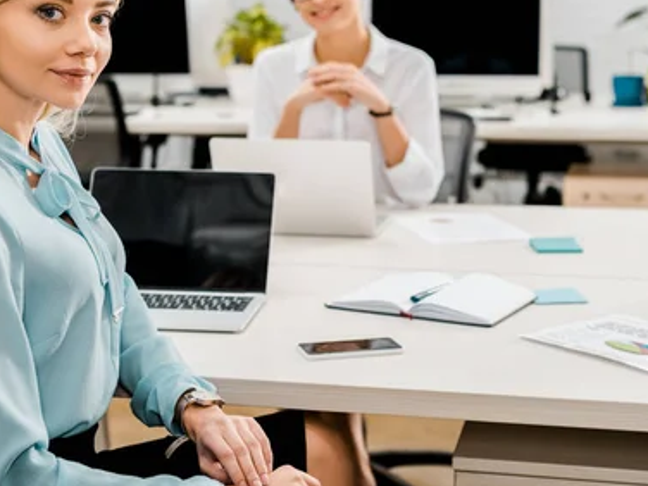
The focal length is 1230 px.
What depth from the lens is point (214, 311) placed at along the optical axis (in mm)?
1942

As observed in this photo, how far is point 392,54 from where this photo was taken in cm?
309

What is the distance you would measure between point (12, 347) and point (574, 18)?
503 centimetres

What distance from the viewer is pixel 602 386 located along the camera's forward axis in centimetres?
161

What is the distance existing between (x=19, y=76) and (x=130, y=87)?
13.3 feet

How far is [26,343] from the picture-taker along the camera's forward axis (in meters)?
1.30

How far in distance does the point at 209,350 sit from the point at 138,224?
1.36 feet

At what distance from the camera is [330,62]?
2.96 metres

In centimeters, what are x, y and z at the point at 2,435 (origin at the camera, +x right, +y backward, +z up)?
(-33, -126, -20)

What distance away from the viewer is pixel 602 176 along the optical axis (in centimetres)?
426

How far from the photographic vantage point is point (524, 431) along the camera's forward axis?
1761mm

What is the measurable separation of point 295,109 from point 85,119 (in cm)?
191

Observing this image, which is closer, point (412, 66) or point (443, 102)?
point (412, 66)

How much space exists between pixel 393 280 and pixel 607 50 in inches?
162

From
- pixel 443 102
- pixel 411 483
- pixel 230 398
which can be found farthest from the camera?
pixel 443 102

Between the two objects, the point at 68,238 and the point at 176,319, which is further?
the point at 176,319

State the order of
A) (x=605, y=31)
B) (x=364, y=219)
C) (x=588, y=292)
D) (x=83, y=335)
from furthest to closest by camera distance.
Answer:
(x=605, y=31)
(x=364, y=219)
(x=588, y=292)
(x=83, y=335)

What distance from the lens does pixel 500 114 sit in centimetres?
446

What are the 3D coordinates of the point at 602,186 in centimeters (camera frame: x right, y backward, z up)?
(95, -422, 19)

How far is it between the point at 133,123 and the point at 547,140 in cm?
151

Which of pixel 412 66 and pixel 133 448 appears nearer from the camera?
pixel 133 448

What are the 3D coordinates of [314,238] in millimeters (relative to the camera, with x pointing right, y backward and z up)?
(-19, -2520, 9)

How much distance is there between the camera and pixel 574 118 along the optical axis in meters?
4.46
